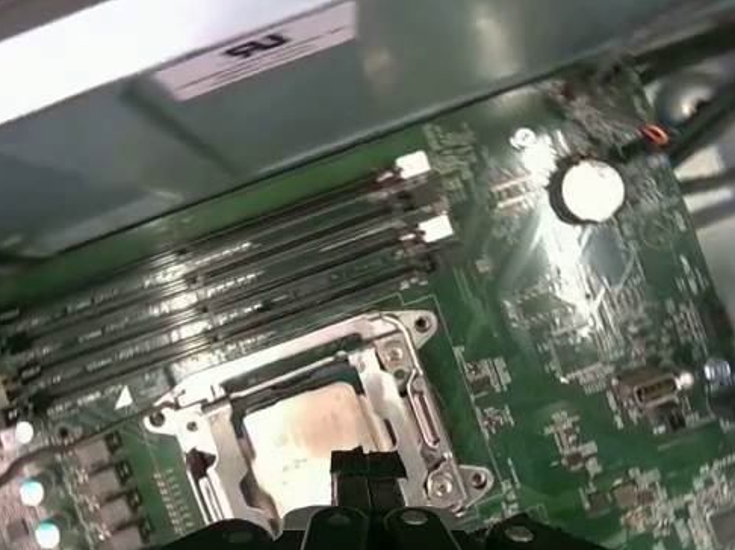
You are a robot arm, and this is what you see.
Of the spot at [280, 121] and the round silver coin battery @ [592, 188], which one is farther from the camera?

round silver coin battery @ [592, 188]

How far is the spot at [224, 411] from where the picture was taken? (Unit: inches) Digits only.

7.7

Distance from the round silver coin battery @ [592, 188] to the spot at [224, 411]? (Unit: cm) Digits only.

14.0

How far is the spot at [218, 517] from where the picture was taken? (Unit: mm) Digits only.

195

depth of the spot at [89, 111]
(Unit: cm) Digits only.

8.6

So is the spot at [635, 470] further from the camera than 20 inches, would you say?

no

